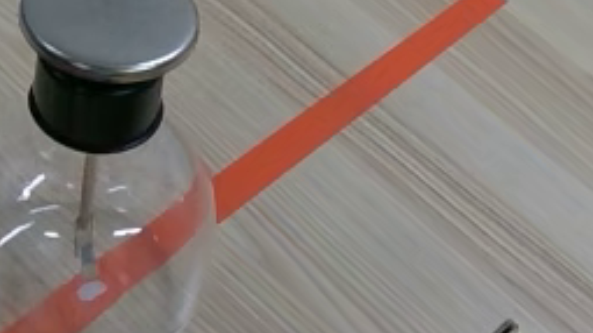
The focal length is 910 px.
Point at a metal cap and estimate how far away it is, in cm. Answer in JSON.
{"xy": [103, 17], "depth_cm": 26.0}
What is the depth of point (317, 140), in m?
0.457
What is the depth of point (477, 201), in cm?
46.1
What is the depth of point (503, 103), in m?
0.507
